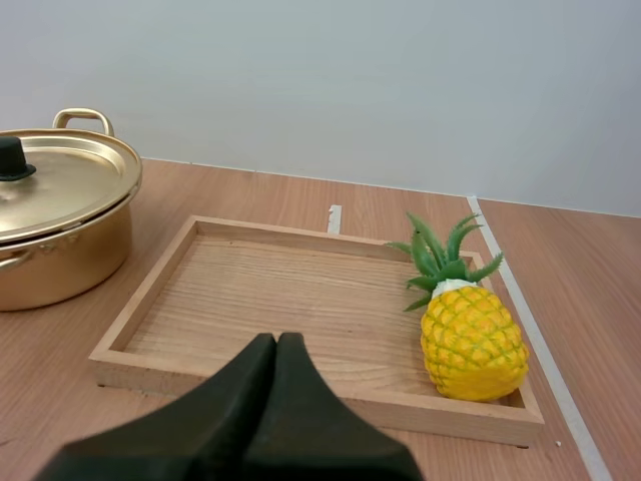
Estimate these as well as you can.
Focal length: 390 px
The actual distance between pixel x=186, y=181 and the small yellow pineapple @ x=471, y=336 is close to 0.357 metres.
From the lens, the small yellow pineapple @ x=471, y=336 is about 0.210 metres away.
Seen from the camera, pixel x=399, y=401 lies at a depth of 0.215 metres.
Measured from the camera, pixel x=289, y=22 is 0.377 metres away.
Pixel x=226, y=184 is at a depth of 0.451 metres.
